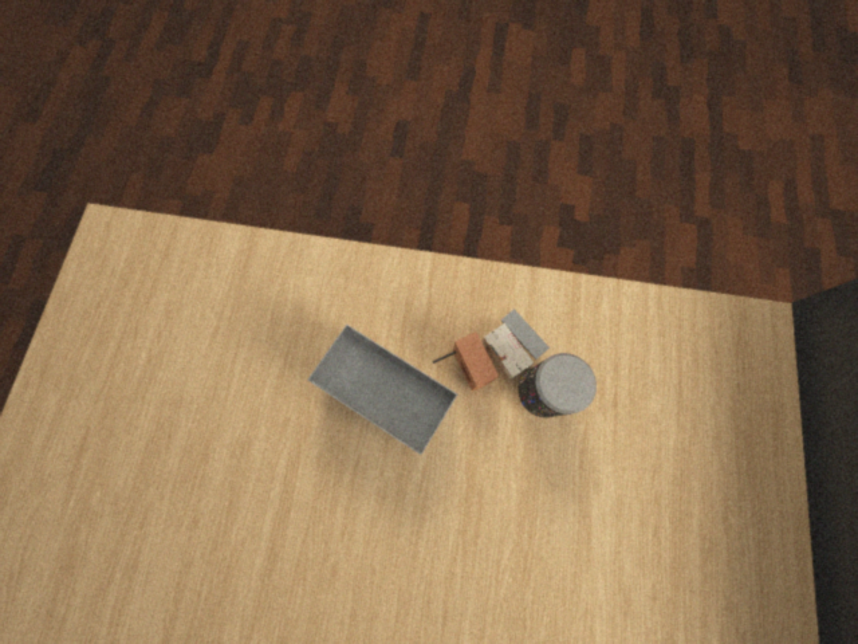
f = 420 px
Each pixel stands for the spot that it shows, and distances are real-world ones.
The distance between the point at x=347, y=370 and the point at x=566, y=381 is 30.5 centimetres.
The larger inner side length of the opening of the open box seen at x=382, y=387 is 16.6 centimetres.
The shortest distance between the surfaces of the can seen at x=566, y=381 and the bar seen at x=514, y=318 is 1.1 centimetres.
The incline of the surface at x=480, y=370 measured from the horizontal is 1 deg.
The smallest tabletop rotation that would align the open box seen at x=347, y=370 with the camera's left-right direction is 32 deg.
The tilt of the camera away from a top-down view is 15 deg.
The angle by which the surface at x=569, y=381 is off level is 0 deg.
